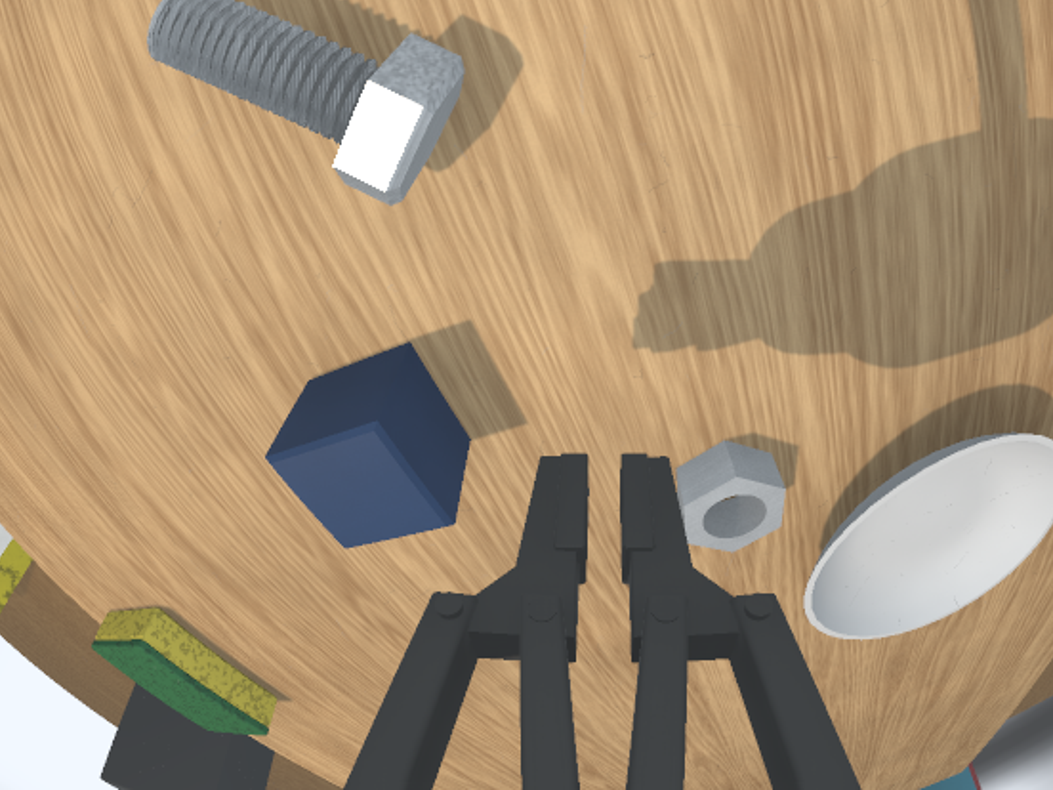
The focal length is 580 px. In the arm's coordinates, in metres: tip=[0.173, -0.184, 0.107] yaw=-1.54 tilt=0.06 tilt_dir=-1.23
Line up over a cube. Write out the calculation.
Cube: pixel (374, 449)
Spot straight below the gripper: (595, 355)
Gap right in the image ≈ -0.053 m
Gap up in the image ≈ 0.000 m
Image right, in the arm's axes = (cos(yaw), sin(yaw)) = (cos(-1.54), sin(-1.54)) = (0.031, -1.000)
Image up, in the arm's axes = (-sin(yaw), cos(yaw)) = (1.000, 0.031)
Move = gap right × image right + gap up × image up = -0.053 × (0.031, -1.000) + 0.000 × (1.000, 0.031) = (-0.002, 0.053) m
Target = tip + move = (0.173, -0.184) + (-0.002, 0.053) = (0.171, -0.131) m
Distance to move = √((-0.002)² + 0.053²) = 0.053 m
Already lined up (within 0.02 m)? 0.053 ≥ 0.02, so no
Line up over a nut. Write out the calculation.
Nut: pixel (725, 479)
Spot straight below the gripper: (595, 355)
Gap right in the image ≈ 0.037 m
Gap up in the image ≈ -0.035 m
Image right, in the arm's axes = (cos(yaw), sin(yaw)) = (cos(-1.54), sin(-1.54)) = (0.031, -1.000)
Image up, in the arm's axes = (-sin(yaw), cos(yaw)) = (1.000, 0.031)
Move = gap right × image right + gap up × image up = 0.037 × (0.031, -1.000) + (-0.035) × (1.000, 0.031) = (-0.034, -0.038) m
Target = tip + move = (0.173, -0.184) + (-0.034, -0.038) = (0.139, -0.222) m
Distance to move = √((-0.034)² + (-0.038)²) = 0.051 m
Already lined up (within 0.02 m)? 0.051 ≥ 0.02, so no
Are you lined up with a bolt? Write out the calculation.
Bolt: pixel (317, 83)
Spot straight below the gripper: (595, 355)
Gap right in the image ≈ -0.055 m
Gap up in the image ≈ 0.080 m
Image right, in the arm's axes = (cos(yaw), sin(yaw)) = (cos(-1.54), sin(-1.54)) = (0.031, -1.000)
Image up, in the arm's axes = (-sin(yaw), cos(yaw)) = (1.000, 0.031)
Move = gap right × image right + gap up × image up = -0.055 × (0.031, -1.000) + 0.080 × (1.000, 0.031) = (0.078, 0.057) m
Target = tip + move = (0.173, -0.184) + (0.078, 0.057) = (0.251, -0.127) m
Distance to move = √(0.078² + 0.057²) = 0.097 m
Lined up (within 0.02 m)? 0.097 ≥ 0.02, so no
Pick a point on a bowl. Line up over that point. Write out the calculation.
Bowl: pixel (937, 535)
Spot straight below the gripper: (595, 355)
Gap right in the image ≈ 0.146 m
Gap up in the image ≈ -0.096 m
Image right, in the arm's axes = (cos(yaw), sin(yaw)) = (cos(-1.54), sin(-1.54)) = (0.031, -1.000)
Image up, in the arm's axes = (-sin(yaw), cos(yaw)) = (1.000, 0.031)
Move = gap right × image right + gap up × image up = 0.146 × (0.031, -1.000) + (-0.096) × (1.000, 0.031) = (-0.091, -0.149) m
Target = tip + move = (0.173, -0.184) + (-0.091, -0.149) = (0.082, -0.333) m
Distance to move = √((-0.091)² + (-0.149)²) = 0.175 m
Already lined up (within 0.02 m)? 0.175 ≥ 0.02, so no
